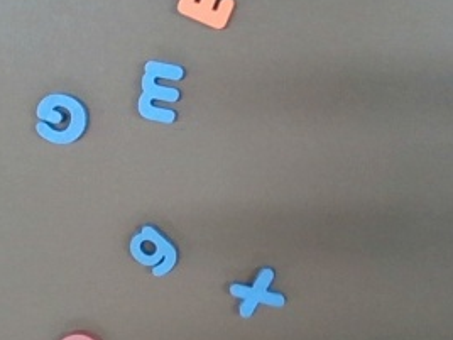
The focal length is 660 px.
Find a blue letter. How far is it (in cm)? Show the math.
Pixel: (156, 70)
Opposite edges: (154, 121), (166, 63)
Apparent size = √((166 − 154)² + (121 − 63)²) = 59 px
Actual size ≈ 3.7 cm
Distance = focal length × actual size / apparent size = 660 × 3.7 / 59 = 41.4 cm
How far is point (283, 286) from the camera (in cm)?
45.2
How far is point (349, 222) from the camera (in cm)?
44.3
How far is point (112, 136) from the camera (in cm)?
42.6
